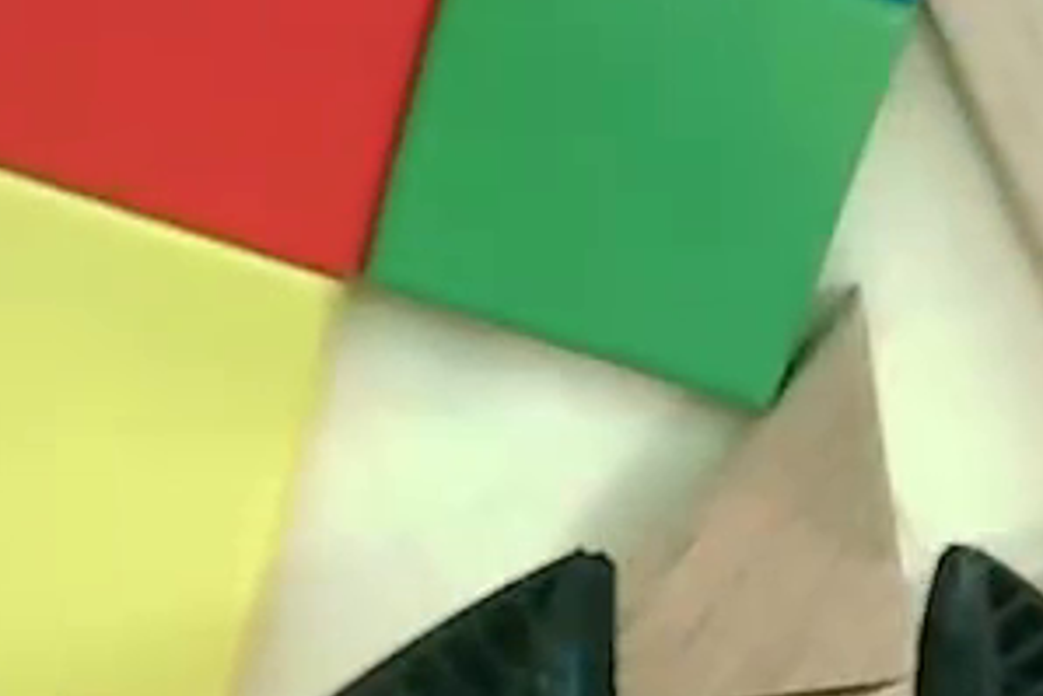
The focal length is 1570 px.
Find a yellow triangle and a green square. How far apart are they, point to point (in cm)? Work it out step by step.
Yellow triangle: at (47, 389), depth: about 13.4 cm
Green square: at (645, 92), depth: about 12.3 cm
Gap across the image: about 5.6 cm
Depth gap = 13.4 - 12.3 = 1.1 cm
Distance = sqrt(gap across the image^2 + depth gap^2) = sqrt(5.6^2 + 1.1^2) = 5.7 cm
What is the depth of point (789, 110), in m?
0.12
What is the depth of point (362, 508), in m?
0.14
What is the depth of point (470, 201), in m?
0.13
